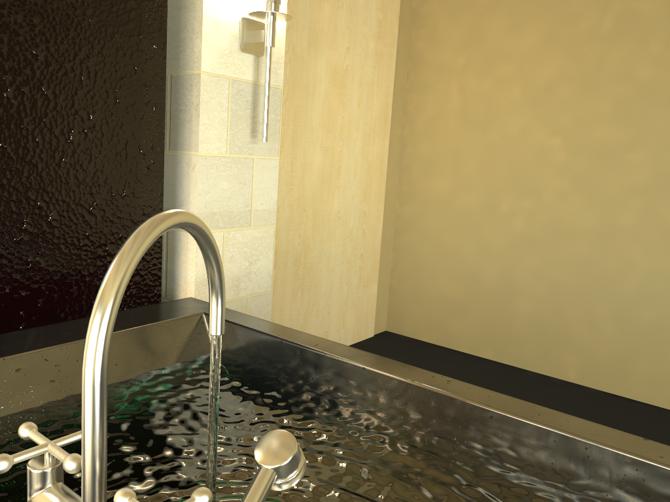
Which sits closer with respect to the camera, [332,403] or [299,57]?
[332,403]

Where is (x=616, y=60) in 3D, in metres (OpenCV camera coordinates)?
(1.56, -1.01, 3.21)

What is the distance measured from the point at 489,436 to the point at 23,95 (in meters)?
1.60

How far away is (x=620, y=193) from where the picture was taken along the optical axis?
3.25m

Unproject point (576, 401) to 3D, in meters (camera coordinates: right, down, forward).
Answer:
(1.34, 0.88, 3.23)

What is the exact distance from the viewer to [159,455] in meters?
1.19

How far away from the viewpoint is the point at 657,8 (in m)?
3.07

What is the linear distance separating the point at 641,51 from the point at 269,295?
238 centimetres

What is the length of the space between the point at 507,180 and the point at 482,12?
41.9 inches

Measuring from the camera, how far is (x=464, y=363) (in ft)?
12.1

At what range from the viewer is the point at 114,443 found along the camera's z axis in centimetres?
122

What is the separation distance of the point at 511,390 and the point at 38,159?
8.83ft

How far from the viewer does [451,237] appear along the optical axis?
3.90 metres

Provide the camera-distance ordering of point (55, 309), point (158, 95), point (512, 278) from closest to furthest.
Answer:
point (55, 309), point (158, 95), point (512, 278)

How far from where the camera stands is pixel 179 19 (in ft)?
7.40

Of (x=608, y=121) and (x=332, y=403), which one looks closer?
(x=332, y=403)

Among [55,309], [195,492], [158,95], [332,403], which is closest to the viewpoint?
[195,492]

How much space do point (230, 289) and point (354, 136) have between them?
4.95ft

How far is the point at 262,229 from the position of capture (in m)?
2.60

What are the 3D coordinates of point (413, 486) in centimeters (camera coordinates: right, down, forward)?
(15, 48, 114)

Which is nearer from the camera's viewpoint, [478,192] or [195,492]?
[195,492]

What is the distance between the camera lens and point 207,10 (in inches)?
86.2

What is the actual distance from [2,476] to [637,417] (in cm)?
301
